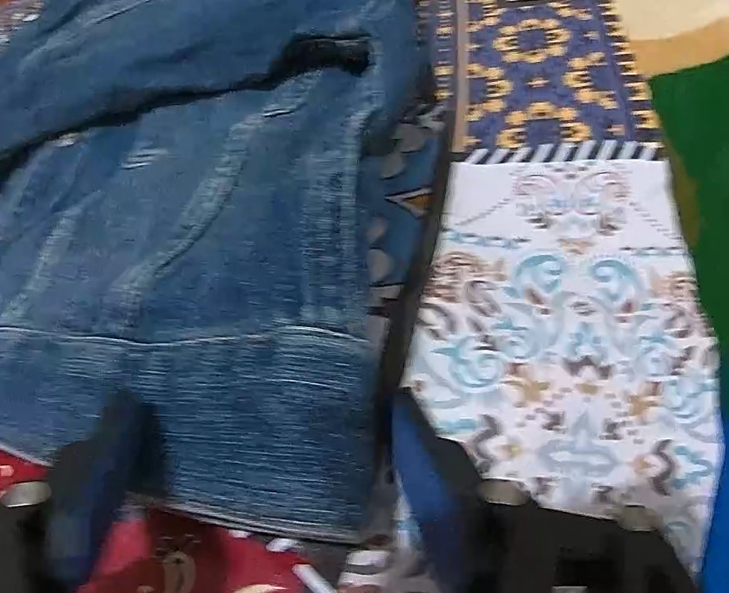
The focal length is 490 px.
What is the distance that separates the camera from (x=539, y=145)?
0.205m

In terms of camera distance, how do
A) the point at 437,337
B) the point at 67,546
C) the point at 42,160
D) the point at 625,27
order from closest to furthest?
the point at 67,546
the point at 437,337
the point at 625,27
the point at 42,160

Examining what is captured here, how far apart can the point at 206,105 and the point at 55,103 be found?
0.463 feet

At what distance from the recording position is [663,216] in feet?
0.557

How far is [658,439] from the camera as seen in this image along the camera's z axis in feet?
0.384

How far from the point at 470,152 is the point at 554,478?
15.0cm

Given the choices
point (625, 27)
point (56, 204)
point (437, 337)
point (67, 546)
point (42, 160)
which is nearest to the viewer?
point (67, 546)

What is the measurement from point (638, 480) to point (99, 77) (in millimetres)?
368

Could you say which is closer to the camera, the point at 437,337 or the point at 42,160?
the point at 437,337

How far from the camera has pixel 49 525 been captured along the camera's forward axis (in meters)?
0.063

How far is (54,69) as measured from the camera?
11.24 inches

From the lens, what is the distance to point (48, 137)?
0.934 feet

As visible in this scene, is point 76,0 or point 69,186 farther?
point 76,0

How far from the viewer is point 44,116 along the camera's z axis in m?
0.285

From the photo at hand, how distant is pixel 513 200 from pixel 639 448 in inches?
4.44

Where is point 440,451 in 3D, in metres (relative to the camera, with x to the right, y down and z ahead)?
(0.017, 0.032, 0.097)

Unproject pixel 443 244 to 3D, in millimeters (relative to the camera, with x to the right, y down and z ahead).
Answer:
(30, -20, 186)

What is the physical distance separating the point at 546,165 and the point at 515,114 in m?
0.037

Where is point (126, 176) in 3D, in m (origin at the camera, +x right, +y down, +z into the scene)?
(-0.125, -0.064, 0.232)

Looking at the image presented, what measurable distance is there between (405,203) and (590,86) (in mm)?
119

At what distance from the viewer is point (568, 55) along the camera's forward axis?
221mm

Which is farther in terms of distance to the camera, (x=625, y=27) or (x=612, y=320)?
(x=625, y=27)

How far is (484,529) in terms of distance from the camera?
7.8cm
